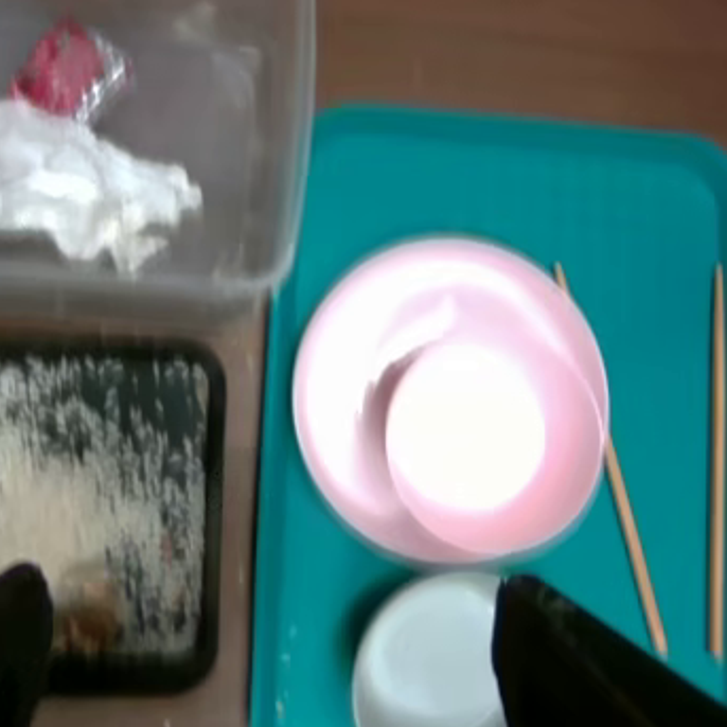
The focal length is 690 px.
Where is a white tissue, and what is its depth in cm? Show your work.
Pixel: (58, 185)
Edges: (62, 253), (92, 132)
Apparent size = √((92 − 62)² + (253 − 132)²) = 125 px
Physical size ≈ 6.8 cm
Distance from the camera = focal length × physical size / apparent size = 690 × 6.8 / 125 = 37.5 cm
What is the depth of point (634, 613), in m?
0.413
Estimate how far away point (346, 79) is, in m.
0.434
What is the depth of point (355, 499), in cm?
39.1
